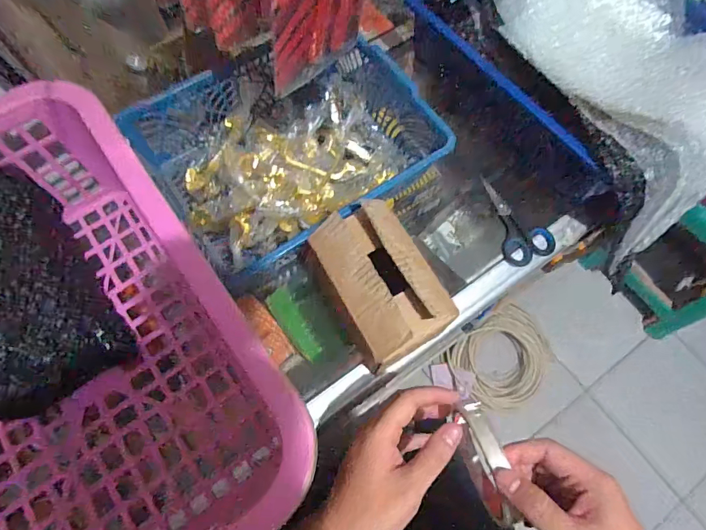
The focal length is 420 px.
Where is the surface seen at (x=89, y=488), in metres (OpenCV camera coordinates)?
(-0.238, 0.202, 0.380)

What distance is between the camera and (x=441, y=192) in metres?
0.69

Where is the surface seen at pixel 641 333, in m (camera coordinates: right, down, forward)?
(1.008, 0.241, 1.481)

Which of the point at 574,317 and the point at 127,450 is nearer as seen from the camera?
the point at 127,450

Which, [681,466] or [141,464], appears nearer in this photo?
[141,464]

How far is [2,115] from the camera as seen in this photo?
1.219 feet

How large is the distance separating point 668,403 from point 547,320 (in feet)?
1.64

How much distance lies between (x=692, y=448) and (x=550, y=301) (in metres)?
0.66

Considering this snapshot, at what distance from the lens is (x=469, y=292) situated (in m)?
0.47

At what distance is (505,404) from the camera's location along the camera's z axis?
4.397 ft

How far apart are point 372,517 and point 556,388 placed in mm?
1231

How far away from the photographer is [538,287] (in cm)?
182.0

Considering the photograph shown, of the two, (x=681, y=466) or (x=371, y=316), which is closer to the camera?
(x=371, y=316)

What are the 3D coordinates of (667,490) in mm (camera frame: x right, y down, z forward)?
(979, 700, 1312)

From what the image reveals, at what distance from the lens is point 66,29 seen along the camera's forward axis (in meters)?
0.58

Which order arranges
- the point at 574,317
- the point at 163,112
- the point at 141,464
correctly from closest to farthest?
1. the point at 141,464
2. the point at 163,112
3. the point at 574,317

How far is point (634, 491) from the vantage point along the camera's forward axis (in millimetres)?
1355

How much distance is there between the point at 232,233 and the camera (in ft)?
1.38

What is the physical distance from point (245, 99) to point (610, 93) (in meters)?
0.40

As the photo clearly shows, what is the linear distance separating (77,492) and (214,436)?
127 mm

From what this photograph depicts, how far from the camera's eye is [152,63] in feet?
2.38

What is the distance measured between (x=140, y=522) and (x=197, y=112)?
41.5 cm

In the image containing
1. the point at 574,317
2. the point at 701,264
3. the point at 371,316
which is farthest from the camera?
the point at 574,317
